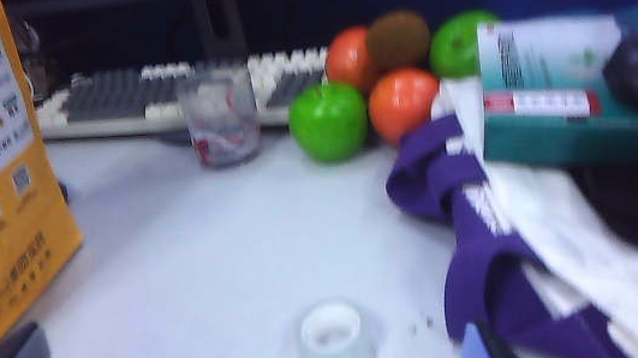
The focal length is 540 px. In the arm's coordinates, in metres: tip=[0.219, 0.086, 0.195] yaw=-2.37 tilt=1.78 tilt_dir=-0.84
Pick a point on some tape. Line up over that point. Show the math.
Tape: pixel (338, 346)
Spot straight below the gripper: below the picture
Gap right in the picture: about -0.008 m
Gap up in the picture: about 0.186 m
Picture right, in the arm's axes = (cos(yaw), sin(yaw)) = (cos(-2.37), sin(-2.37)) = (-0.717, -0.697)
Picture up, in the arm's axes = (-sin(yaw), cos(yaw)) = (0.697, -0.717)
Move = gap right * picture right + gap up * picture up = -0.008 * (-0.717, -0.697) + 0.186 * (0.697, -0.717) = (0.135, -0.128) m
New position = tip + move = (0.219, 0.086) + (0.135, -0.128) = (0.354, -0.042) m
Length of the move = sqrt(0.135^2 + (-0.128)^2) = 0.186 m
Lined up before the move (within 0.02 m)? 0.186 >= 0.02, so no
